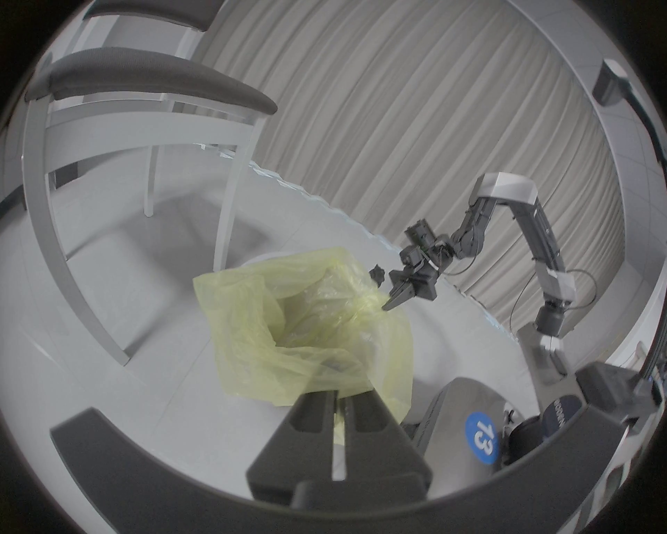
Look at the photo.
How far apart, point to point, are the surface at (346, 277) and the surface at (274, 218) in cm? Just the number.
70.1
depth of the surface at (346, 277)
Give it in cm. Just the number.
27.4
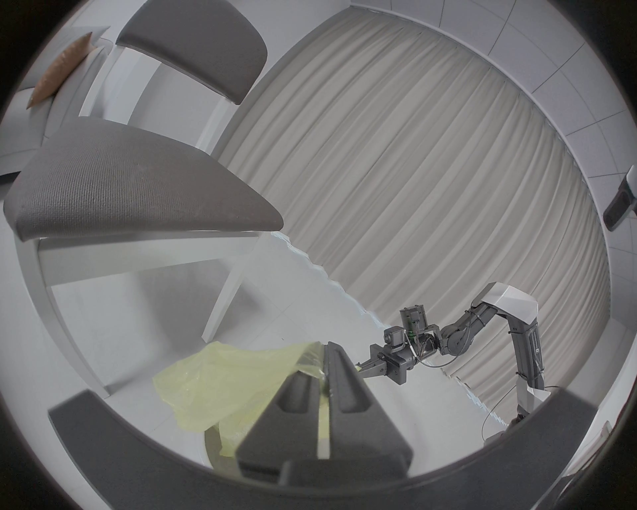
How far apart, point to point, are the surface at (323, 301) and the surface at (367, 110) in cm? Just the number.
149.3
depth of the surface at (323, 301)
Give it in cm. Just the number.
105.8
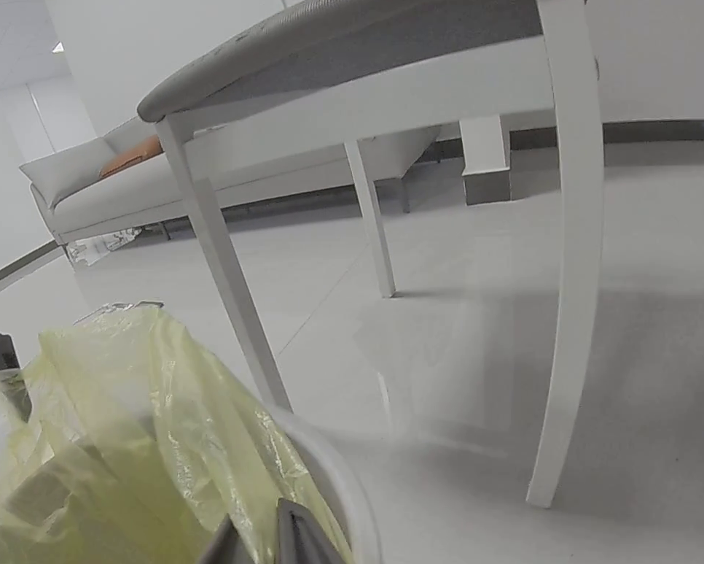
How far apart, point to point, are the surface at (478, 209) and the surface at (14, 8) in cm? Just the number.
525.5
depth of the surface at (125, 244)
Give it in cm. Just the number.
202.7
